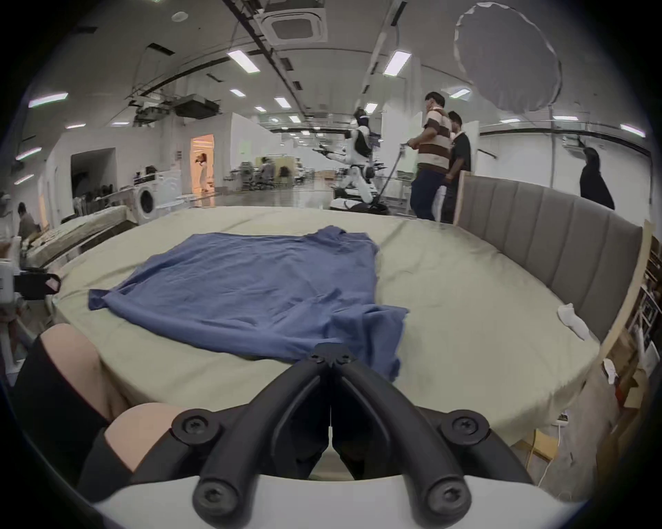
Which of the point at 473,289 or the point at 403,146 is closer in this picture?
the point at 473,289

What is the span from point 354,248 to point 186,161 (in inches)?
354.15

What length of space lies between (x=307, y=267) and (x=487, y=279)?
51.4cm

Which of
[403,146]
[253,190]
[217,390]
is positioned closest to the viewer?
[217,390]

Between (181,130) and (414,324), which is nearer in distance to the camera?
(414,324)

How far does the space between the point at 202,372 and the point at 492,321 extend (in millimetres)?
497

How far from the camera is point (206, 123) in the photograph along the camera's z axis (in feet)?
17.276

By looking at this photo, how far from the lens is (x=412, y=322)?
0.302m

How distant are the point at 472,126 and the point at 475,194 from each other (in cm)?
211.3

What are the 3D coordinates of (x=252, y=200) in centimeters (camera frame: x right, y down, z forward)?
(-203.5, -167.3, 464.2)

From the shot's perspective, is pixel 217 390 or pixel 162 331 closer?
pixel 217 390

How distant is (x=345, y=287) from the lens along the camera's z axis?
362mm

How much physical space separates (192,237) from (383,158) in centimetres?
626.6

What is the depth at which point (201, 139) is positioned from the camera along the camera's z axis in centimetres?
557.1

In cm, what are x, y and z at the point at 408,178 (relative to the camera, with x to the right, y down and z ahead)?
(151.5, -169.2, 341.7)

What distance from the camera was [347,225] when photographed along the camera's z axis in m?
0.823

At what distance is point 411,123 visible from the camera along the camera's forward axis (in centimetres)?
335.5

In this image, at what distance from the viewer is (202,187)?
6447 millimetres

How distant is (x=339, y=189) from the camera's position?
404.2cm

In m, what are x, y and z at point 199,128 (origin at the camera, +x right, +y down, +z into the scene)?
(-5.182, -5.352, 5.317)

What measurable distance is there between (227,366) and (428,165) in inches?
77.11

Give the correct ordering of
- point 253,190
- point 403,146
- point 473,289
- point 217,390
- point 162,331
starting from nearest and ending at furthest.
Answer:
point 217,390 → point 162,331 → point 473,289 → point 403,146 → point 253,190

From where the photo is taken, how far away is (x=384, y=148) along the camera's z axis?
17.565 feet
